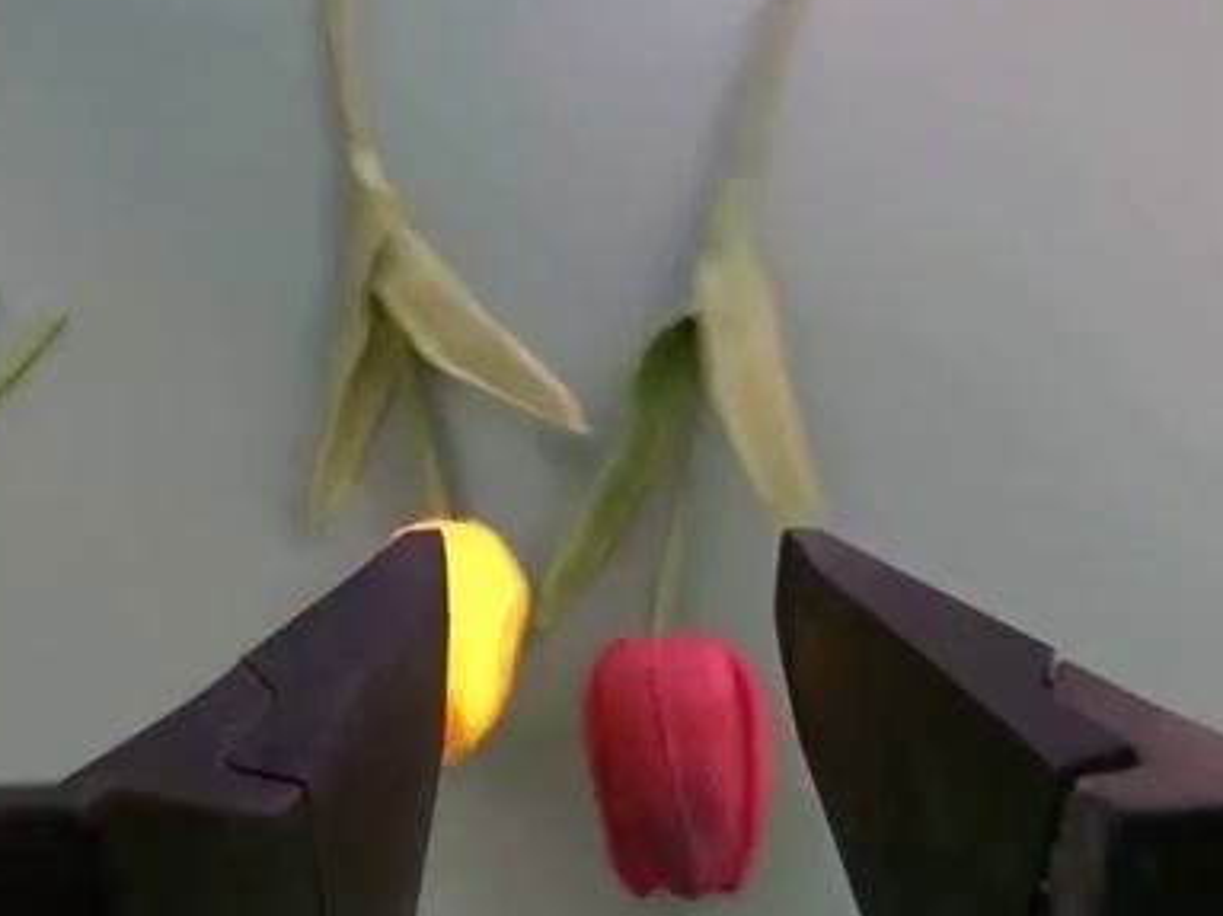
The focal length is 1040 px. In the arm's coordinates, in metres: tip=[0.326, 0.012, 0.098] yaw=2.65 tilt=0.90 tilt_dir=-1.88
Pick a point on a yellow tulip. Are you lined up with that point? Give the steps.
Yellow tulip: at (474, 630)
Going straight down, the gripper lands at: (702, 731)
Error right in the picture ≈ -0.039 m
Error up in the picture ≈ 0.019 m
Picture right, in the arm's axes = (cos(yaw), sin(yaw)) = (cos(2.65), sin(2.65)) = (-0.882, 0.472)
Picture up, in the arm's axes = (-sin(yaw), cos(yaw)) = (-0.472, -0.882)
Move = error right × picture right + error up × picture up = -0.039 × (-0.882, 0.472) + 0.019 × (-0.472, -0.882) = (0.025, -0.035) m
New position = tip + move = (0.326, 0.012) + (0.025, -0.035) = (0.351, -0.023) m
Distance to move = √(0.025² + (-0.035)²) = 0.043 m
Lined up (within 0.02 m)? 0.043 ≥ 0.02, so no
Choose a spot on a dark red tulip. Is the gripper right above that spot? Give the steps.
Dark red tulip: at (675, 758)
Going straight down, the gripper lands at: (702, 731)
Error right in the picture ≈ -0.005 m
Error up in the picture ≈ -0.004 m
Picture right, in the arm's axes = (cos(yaw), sin(yaw)) = (cos(2.65), sin(2.65)) = (-0.882, 0.472)
Picture up, in the arm's axes = (-sin(yaw), cos(yaw)) = (-0.472, -0.882)
Move = error right × picture right + error up × picture up = -0.005 × (-0.882, 0.472) + (-0.004) × (-0.472, -0.882) = (0.006, 0.001) m
New position = tip + move = (0.326, 0.012) + (0.006, 0.001) = (0.332, 0.013) m
Distance to move = √(0.006² + 0.001²) = 0.006 m
Lined up (within 0.02 m)? 0.006 < 0.02, so yes
